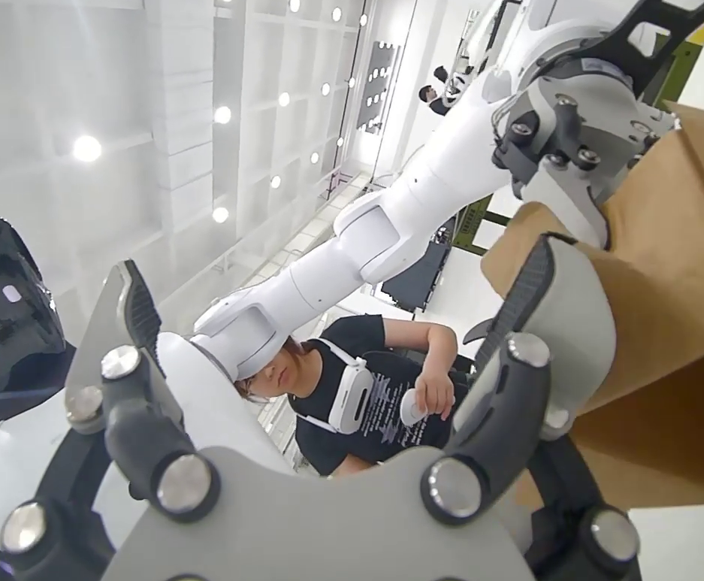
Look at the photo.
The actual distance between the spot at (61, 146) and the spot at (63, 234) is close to 92 centimeters.
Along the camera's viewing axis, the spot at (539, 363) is 8 centimeters out.
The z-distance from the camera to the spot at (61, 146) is 316 centimeters.
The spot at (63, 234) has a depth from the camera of 350 centimeters.
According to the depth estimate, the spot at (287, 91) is 534 centimeters from the camera.
